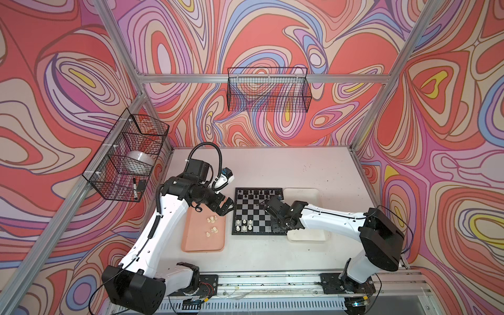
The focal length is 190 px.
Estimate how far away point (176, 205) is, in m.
0.472
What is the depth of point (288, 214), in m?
0.620
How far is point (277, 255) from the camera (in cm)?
82.8
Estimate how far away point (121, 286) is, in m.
0.415
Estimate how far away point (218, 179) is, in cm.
65.5
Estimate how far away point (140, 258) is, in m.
0.399
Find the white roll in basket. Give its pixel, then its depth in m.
(134, 162), 0.706 m
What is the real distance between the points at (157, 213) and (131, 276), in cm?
14.8
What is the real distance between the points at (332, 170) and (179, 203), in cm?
92.5
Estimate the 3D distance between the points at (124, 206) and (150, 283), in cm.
58.3
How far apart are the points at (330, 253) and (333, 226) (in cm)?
39.8
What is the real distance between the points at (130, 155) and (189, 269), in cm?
48.0
